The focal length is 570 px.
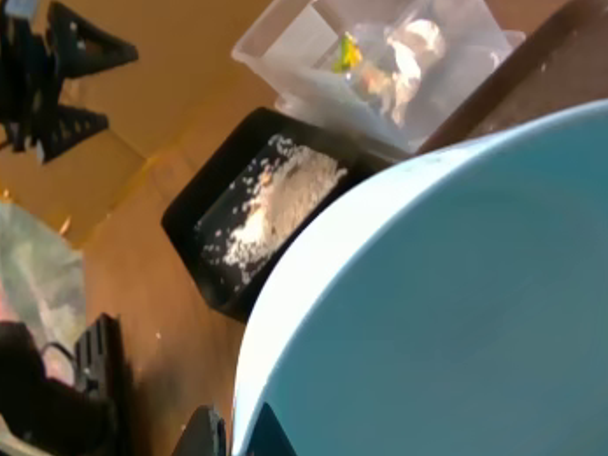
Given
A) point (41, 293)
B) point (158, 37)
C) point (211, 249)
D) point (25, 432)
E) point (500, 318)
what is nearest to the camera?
point (500, 318)

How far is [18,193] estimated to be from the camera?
0.933 m

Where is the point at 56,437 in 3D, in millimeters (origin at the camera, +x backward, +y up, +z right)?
(-467, -184, -216)

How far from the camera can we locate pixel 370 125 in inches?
20.82

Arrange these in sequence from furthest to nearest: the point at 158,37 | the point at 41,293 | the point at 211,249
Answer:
the point at 41,293, the point at 158,37, the point at 211,249

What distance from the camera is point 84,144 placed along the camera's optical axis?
37.24 inches

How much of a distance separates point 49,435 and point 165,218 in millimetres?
297

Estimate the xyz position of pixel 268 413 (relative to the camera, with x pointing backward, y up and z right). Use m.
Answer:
(-0.085, -0.028, -0.005)

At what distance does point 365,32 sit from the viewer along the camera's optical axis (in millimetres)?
691

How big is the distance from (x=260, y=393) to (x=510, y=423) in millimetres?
89

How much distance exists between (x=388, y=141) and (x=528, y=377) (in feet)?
1.278

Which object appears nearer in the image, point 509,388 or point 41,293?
point 509,388

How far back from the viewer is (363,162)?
0.522 m

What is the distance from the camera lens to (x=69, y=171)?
0.952 m

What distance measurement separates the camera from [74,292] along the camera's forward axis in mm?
1044

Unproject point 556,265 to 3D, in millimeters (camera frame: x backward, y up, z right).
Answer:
(-133, -8, 55)

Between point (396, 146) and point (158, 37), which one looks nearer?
point (396, 146)

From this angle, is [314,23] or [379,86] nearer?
[379,86]

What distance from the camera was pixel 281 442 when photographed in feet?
0.249

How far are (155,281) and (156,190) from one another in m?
0.245

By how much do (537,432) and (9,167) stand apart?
96.2 cm

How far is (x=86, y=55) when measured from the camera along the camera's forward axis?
43.0 cm
